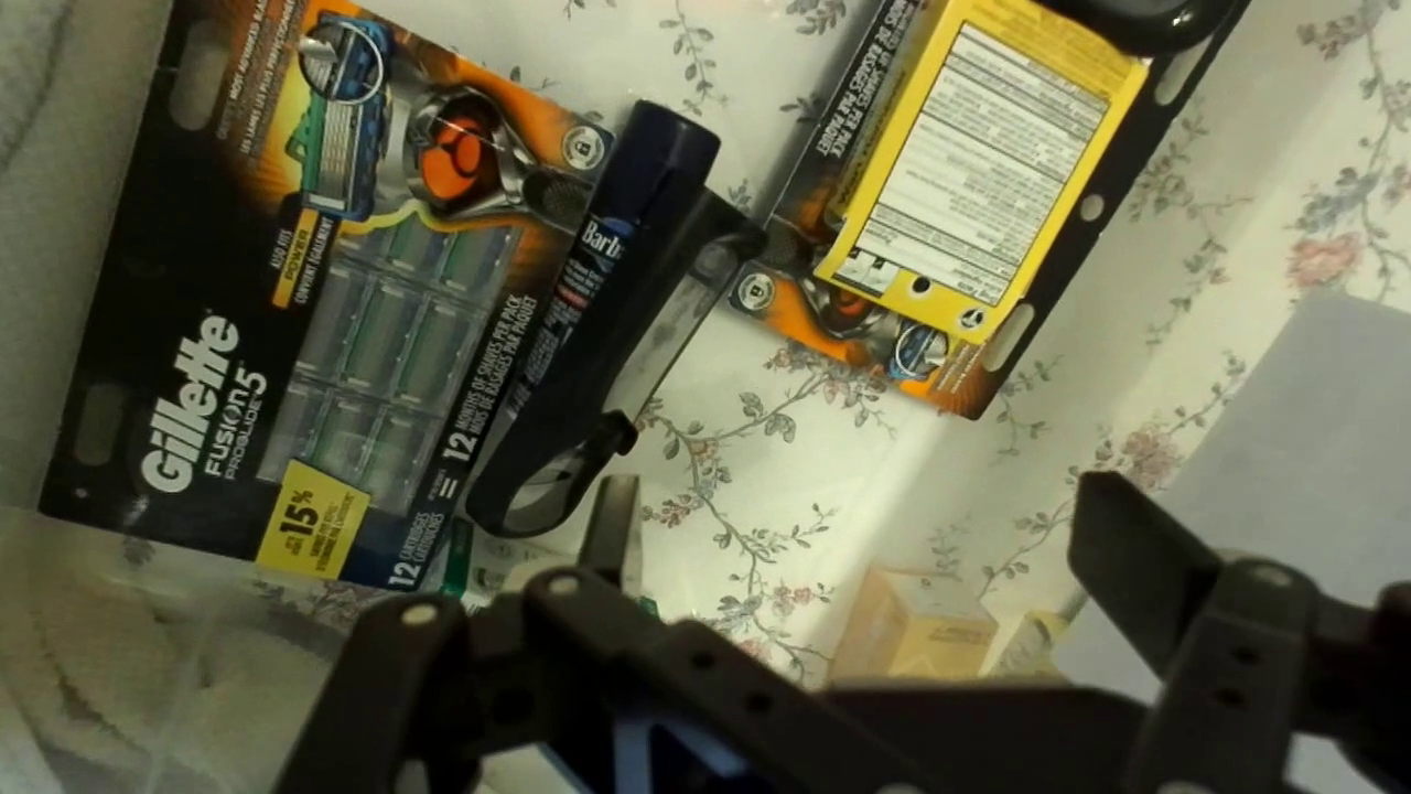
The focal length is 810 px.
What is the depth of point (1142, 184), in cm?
34.2
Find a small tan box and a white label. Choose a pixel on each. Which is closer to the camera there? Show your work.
Small tan box: pixel (918, 635), depth ≈ 36.6 cm
White label: pixel (1006, 122), depth ≈ 27.4 cm
Comparison: 27.4 < 36.6
Closer: white label
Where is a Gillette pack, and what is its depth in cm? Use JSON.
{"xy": [349, 213], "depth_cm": 26.6}
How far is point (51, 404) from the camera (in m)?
0.263
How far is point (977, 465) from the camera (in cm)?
38.4
